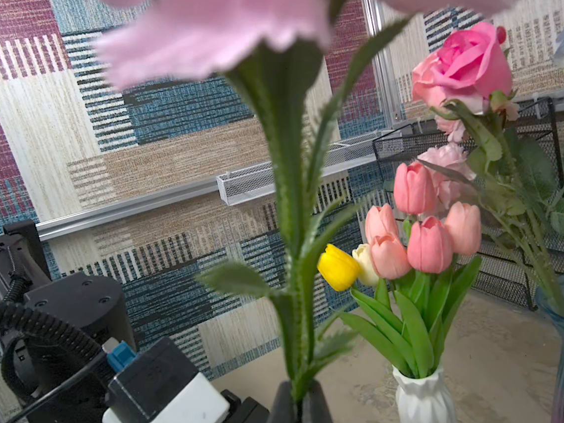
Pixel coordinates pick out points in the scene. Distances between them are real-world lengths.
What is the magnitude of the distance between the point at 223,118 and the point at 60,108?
31.2 cm

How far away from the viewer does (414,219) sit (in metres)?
0.320

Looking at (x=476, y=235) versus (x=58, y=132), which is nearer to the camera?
(x=476, y=235)

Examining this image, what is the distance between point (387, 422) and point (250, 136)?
598mm

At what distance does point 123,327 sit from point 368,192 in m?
0.756

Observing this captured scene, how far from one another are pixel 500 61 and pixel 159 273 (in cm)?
72.1

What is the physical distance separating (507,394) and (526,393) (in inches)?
1.04

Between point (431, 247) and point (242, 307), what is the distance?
2.048ft

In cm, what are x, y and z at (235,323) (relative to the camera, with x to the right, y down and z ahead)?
(-11.2, 25.8, 82.8)

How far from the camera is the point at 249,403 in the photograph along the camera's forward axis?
24.2 centimetres

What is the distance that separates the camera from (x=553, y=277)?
31.7 centimetres

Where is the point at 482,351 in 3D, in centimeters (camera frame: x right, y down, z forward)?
(36.8, 23.9, 59.1)

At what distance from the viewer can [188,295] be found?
31.02 inches

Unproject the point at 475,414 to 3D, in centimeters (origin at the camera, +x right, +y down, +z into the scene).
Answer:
(28.9, 28.2, 48.0)

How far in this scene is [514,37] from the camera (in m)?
0.560

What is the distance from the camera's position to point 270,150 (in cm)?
7.2

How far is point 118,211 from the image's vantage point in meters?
0.702

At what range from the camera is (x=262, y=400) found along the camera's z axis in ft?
2.115

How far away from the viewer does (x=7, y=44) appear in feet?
2.092

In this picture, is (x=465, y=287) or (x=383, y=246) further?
(x=465, y=287)

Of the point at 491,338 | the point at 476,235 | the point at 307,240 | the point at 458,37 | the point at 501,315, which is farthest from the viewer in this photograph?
the point at 501,315

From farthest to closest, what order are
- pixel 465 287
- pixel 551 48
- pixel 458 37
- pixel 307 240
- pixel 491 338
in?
pixel 491 338, pixel 551 48, pixel 465 287, pixel 458 37, pixel 307 240
